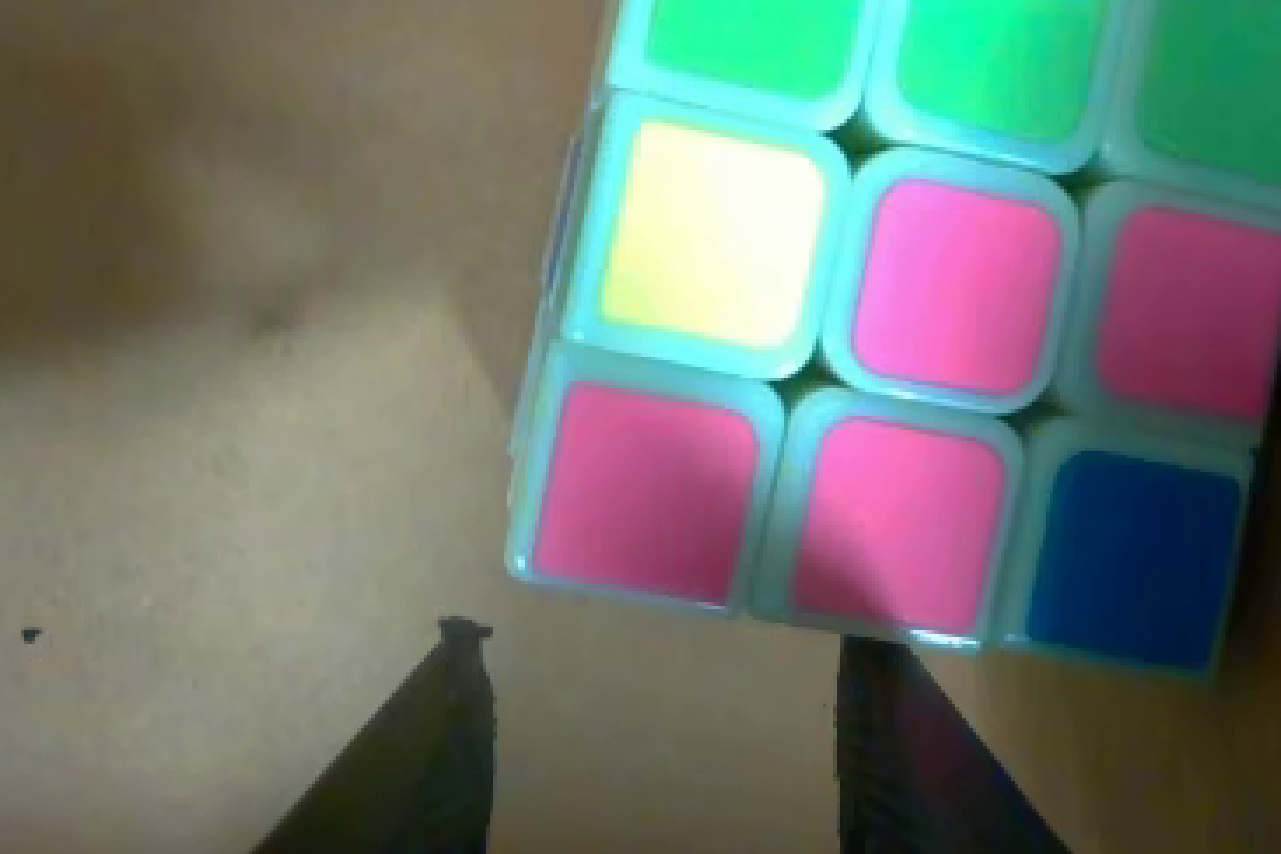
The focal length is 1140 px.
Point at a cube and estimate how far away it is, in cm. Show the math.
Location: (957, 260)
Opposite edges: (928, 400), (975, 163)
Size in pixels = √((975 − 928)² + (400 − 163)²) = 242 px
Physical size ≈ 1.8 cm
Depth = focal length × physical size / size in pixels = 1140 × 1.8 / 242 = 8.5 cm
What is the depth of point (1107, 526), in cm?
8.5
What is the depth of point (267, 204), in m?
0.136
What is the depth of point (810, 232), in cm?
8.2
